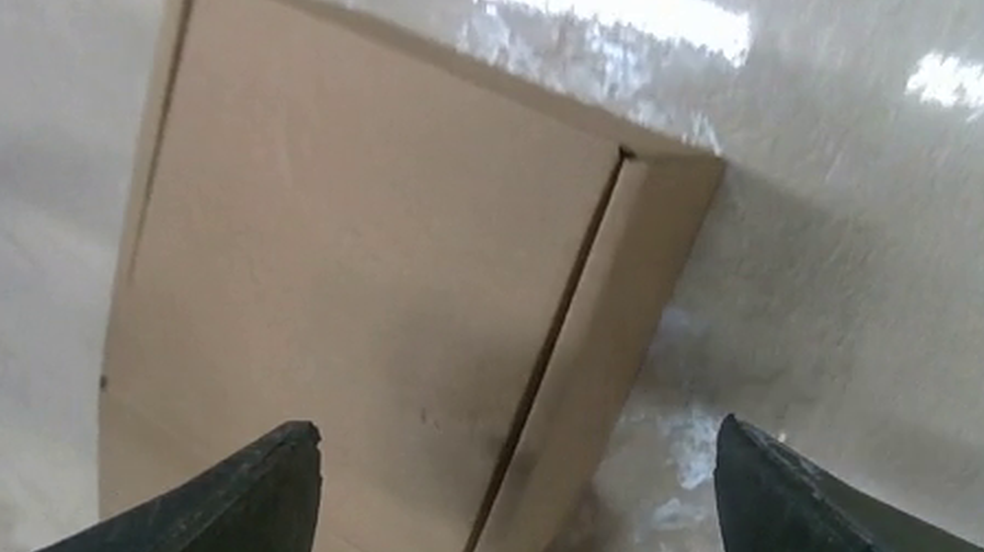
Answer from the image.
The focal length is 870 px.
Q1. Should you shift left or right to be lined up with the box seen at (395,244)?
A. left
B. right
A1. A. left

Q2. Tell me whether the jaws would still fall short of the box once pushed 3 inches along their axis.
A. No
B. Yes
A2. A. No

